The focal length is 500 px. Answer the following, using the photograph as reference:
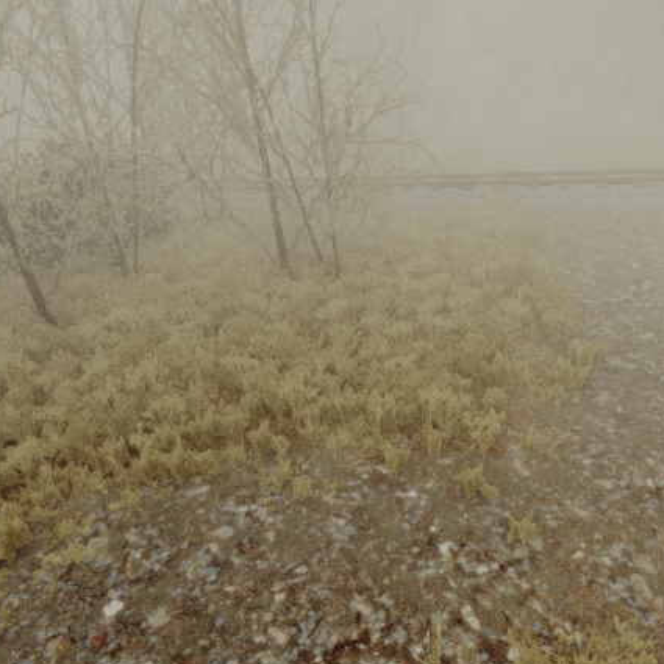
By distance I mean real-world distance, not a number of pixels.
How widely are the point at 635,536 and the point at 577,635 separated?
4.06 feet

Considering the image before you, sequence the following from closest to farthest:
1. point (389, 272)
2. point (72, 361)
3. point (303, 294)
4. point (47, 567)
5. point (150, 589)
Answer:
1. point (150, 589)
2. point (47, 567)
3. point (72, 361)
4. point (303, 294)
5. point (389, 272)

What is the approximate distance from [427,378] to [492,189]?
1147 cm

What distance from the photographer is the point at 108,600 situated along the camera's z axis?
461 cm

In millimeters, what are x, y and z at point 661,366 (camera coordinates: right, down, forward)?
(4752, 488, 6950)

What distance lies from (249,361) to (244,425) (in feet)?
4.41

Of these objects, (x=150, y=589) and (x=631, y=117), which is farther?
(x=631, y=117)

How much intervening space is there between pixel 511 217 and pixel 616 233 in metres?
2.77

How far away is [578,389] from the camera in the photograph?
667 centimetres

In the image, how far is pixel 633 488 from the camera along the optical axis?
5.01 meters

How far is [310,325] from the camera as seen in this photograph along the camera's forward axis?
28.8 ft

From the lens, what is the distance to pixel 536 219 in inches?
530

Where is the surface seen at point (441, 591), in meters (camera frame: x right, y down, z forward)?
(0.95, 2.21, 4.27)

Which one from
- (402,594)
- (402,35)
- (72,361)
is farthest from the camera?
(402,35)

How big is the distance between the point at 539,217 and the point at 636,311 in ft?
18.5

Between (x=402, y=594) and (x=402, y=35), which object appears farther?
(x=402, y=35)

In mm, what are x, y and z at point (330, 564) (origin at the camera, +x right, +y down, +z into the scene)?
(-1, 2137, 4648)

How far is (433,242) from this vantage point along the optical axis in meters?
11.6

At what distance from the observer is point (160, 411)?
6.64 m

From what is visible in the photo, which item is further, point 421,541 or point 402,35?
point 402,35

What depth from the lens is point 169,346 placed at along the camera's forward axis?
8890 mm
